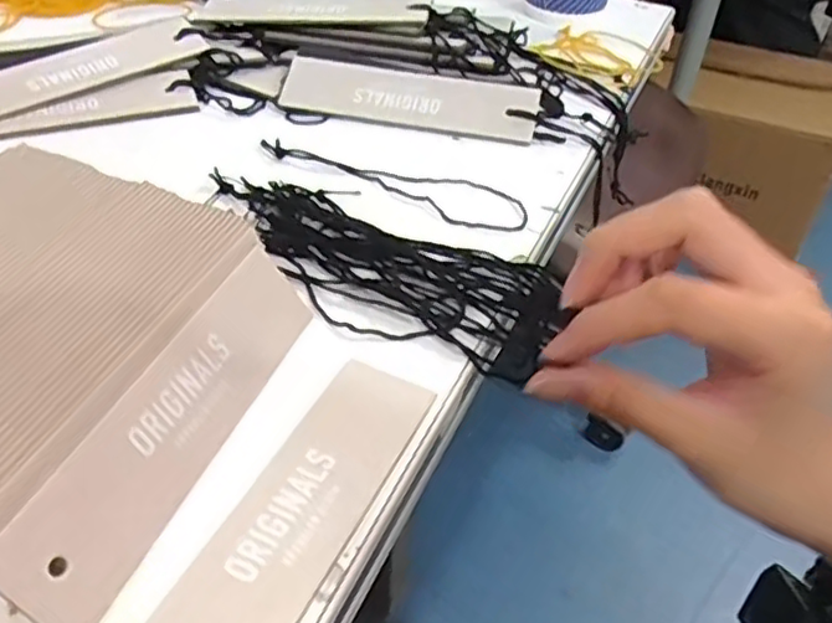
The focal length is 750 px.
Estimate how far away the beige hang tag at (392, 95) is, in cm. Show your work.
Edges: (284, 78), (535, 113)
Actual span ~ 12.5 cm
Apparent span = sqrt((535 - 284)**2 + (113 - 78)**2) = 253 px
Depth = focal length * actual span / apparent span = 750 * 12.5 / 253 = 37.1 cm
